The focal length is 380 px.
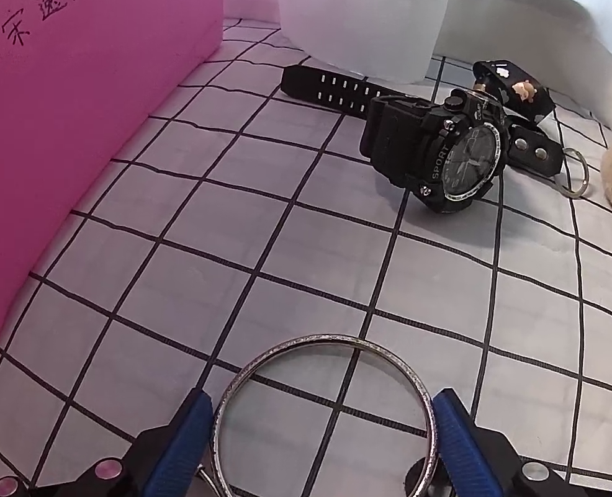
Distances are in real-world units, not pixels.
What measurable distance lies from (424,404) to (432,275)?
5.3cm

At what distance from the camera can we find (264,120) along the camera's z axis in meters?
0.206

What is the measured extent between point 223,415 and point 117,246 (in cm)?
9.1

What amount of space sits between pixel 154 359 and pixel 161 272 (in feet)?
0.122

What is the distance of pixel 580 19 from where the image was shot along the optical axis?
0.656 feet

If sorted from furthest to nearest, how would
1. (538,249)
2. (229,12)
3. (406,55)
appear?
(229,12)
(406,55)
(538,249)

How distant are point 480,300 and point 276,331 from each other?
3.22 inches

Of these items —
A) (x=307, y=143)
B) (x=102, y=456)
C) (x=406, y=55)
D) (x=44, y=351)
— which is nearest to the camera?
(x=102, y=456)

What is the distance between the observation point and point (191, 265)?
0.150m

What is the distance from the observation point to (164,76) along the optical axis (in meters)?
0.205

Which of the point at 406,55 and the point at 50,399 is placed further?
the point at 406,55

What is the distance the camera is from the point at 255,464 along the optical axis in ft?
0.349

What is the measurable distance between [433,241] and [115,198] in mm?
153

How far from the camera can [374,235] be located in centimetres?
15.9

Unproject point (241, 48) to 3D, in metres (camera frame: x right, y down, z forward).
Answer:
(-0.051, -0.156, 0.264)

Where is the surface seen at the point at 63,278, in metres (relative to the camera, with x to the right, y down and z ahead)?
(-0.109, 0.010, 0.146)

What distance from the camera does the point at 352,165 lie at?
18.4 centimetres

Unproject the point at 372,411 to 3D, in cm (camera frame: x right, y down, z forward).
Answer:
(2.2, 5.4, 11.7)

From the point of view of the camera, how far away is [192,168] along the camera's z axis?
184mm

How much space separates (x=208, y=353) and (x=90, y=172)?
0.117 meters

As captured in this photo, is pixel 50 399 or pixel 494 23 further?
pixel 494 23

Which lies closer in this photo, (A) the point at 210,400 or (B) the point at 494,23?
(A) the point at 210,400

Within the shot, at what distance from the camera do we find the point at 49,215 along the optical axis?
0.148m
